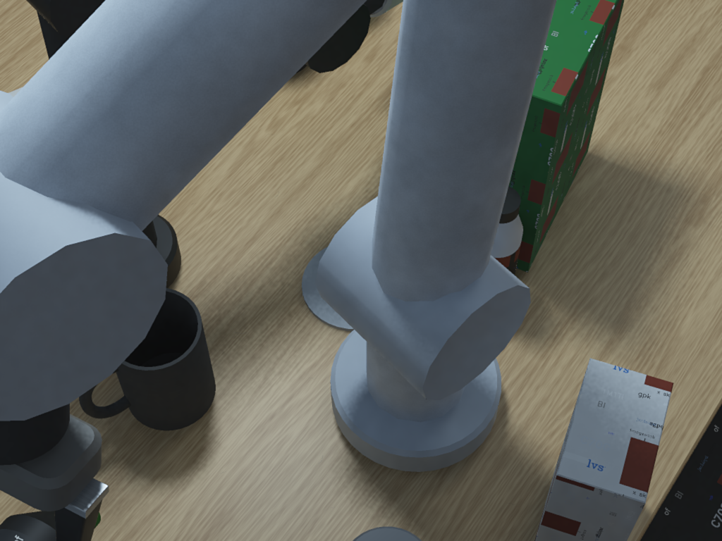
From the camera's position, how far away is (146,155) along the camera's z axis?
49.8 cm

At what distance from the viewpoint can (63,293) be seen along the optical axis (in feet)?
1.617

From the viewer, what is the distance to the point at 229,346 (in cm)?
101.8

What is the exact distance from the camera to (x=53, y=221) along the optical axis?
483mm

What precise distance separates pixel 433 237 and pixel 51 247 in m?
0.321

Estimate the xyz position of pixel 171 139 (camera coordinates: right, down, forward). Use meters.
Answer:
(-0.082, -0.057, 0.500)

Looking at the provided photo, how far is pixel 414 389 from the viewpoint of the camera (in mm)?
894

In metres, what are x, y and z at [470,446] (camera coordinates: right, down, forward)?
(0.089, 0.143, 0.940)

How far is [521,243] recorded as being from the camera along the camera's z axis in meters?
1.031

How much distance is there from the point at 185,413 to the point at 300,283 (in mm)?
171

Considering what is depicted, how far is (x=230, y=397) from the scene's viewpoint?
99.0cm

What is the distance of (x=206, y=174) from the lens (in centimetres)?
113.0

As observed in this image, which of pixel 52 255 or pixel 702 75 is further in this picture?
pixel 702 75

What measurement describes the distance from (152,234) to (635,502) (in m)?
0.486

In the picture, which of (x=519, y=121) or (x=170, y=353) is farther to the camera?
(x=170, y=353)

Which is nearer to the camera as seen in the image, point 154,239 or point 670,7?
point 154,239

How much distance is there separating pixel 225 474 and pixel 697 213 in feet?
1.668
